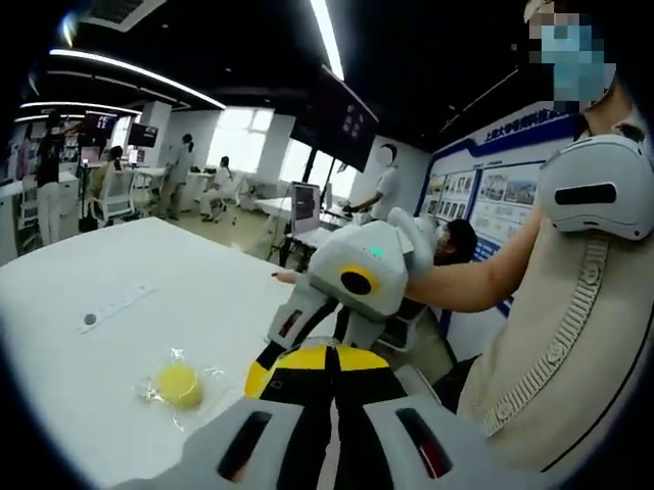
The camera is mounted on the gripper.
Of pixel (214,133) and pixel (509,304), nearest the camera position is pixel (509,304).
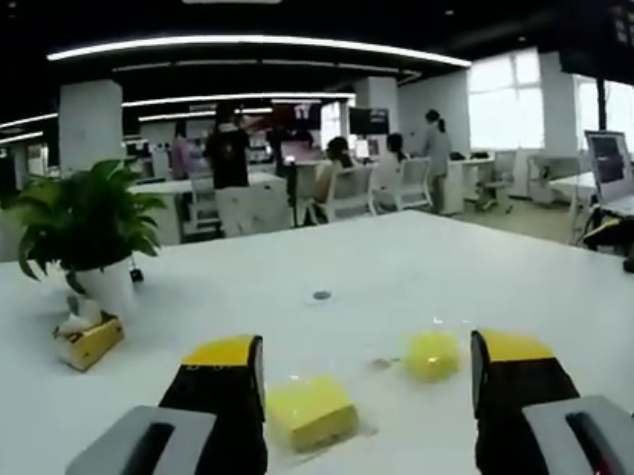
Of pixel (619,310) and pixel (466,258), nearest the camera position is pixel (619,310).
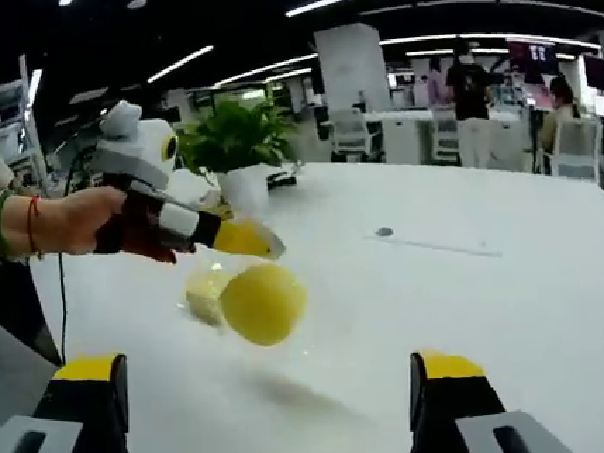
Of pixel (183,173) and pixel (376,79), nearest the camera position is pixel (183,173).
